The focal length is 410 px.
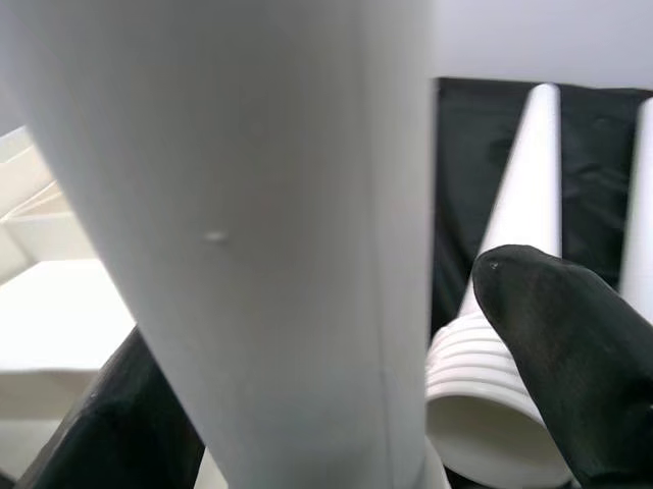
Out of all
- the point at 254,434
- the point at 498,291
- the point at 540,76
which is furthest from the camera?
the point at 540,76

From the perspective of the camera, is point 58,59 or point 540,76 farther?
point 540,76

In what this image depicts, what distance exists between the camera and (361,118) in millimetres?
53

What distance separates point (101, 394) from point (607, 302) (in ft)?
0.267

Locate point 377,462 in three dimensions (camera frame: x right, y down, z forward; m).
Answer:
(0.008, 0.038, 0.071)

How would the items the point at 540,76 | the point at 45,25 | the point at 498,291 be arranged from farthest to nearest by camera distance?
1. the point at 540,76
2. the point at 498,291
3. the point at 45,25

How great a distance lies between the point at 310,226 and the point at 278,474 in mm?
41

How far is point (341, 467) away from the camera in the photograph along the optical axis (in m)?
0.066

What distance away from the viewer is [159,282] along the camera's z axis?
0.198 ft

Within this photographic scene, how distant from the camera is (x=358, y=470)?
0.068 metres

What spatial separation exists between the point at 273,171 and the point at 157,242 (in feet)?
0.063

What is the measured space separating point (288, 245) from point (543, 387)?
55mm

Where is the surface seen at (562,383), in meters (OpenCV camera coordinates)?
(0.039, 0.024, 0.069)

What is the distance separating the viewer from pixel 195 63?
4.4 centimetres

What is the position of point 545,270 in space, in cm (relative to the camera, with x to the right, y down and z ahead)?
(4.1, 0.6, 7.8)

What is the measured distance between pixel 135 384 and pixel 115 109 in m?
0.040

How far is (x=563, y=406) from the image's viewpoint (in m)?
0.070

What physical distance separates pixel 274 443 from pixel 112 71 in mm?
55

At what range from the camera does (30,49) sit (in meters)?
0.045

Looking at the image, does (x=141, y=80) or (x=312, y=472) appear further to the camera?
(x=312, y=472)

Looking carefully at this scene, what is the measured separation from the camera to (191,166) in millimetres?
52

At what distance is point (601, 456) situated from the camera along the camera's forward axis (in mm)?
61
